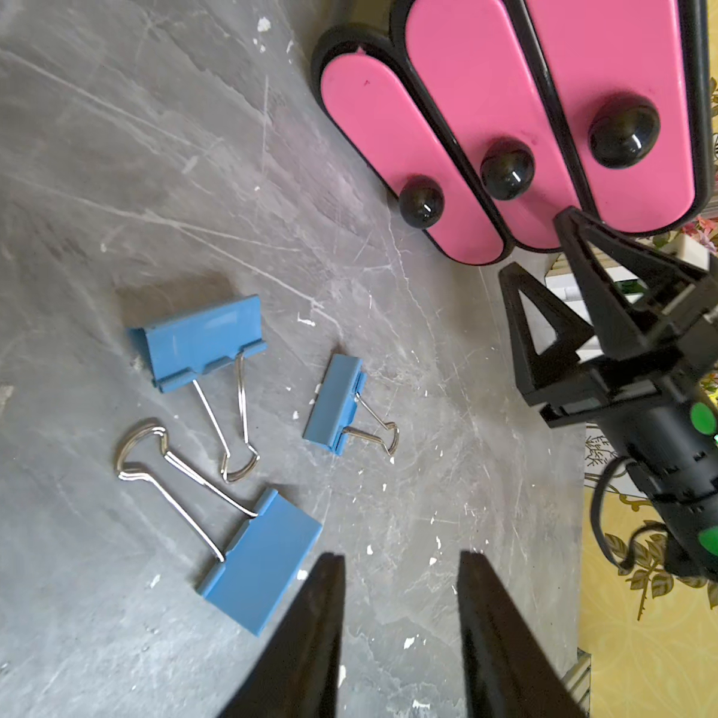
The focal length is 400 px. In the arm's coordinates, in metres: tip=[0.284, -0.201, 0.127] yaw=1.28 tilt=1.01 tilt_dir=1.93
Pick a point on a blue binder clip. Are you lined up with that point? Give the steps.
Blue binder clip: pixel (203, 340)
Spot straight below the gripper: (169, 489)
Offset right in the image ≈ 0.004 m
Offset up in the image ≈ 0.059 m
Image right, in the arm's axes = (cos(yaw), sin(yaw)) = (cos(1.28), sin(1.28)) = (0.287, 0.958)
Image up, in the arm's axes = (-sin(yaw), cos(yaw)) = (-0.958, 0.287)
Move = offset right * image right + offset up * image up = 0.004 * (0.287, 0.958) + 0.059 * (-0.958, 0.287) = (-0.055, 0.021) m
Target = tip + move = (0.284, -0.201) + (-0.055, 0.021) = (0.229, -0.180) m
Length of the move = sqrt((-0.055)^2 + 0.021^2) = 0.059 m
Lined up (within 0.02 m)? 0.059 >= 0.02, so no
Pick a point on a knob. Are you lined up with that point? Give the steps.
Knob: pixel (626, 125)
Spot straight below the gripper: (169, 489)
Offset right in the image ≈ 0.130 m
Offset up in the image ≈ 0.154 m
Image right, in the arm's axes = (cos(yaw), sin(yaw)) = (cos(1.28), sin(1.28)) = (0.287, 0.958)
Image up, in the arm's axes = (-sin(yaw), cos(yaw)) = (-0.958, 0.287)
Move = offset right * image right + offset up * image up = 0.130 * (0.287, 0.958) + 0.154 * (-0.958, 0.287) = (-0.110, 0.169) m
Target = tip + move = (0.284, -0.201) + (-0.110, 0.169) = (0.174, -0.032) m
Length of the move = sqrt((-0.110)^2 + 0.169^2) = 0.202 m
Lined up (within 0.02 m)? 0.202 >= 0.02, so no
